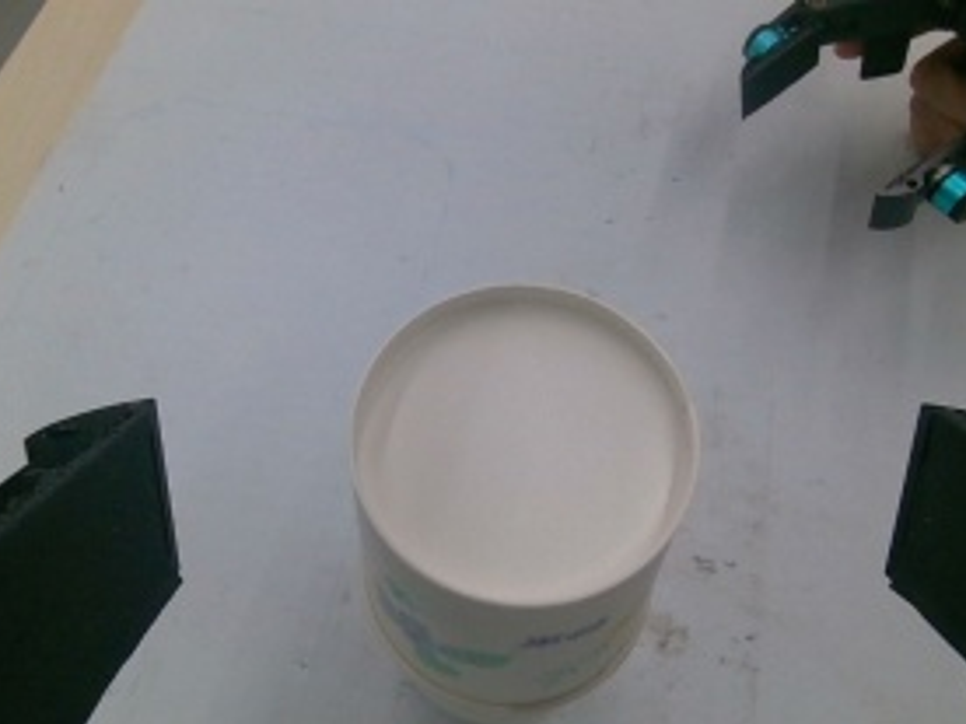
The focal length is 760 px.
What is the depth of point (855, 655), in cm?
27.8
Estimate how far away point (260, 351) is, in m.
0.33
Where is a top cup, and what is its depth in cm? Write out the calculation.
Pixel: (523, 487)
Opposite edges: (358, 519), (692, 482)
Size in the image = sqrt((692 - 358)**2 + (519 - 482)**2) = 336 px
Actual size ~ 5.1 cm
Depth = focal length * actual size / size in the image = 760 * 5.1 / 336 = 11.5 cm
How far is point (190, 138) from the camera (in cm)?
38.7
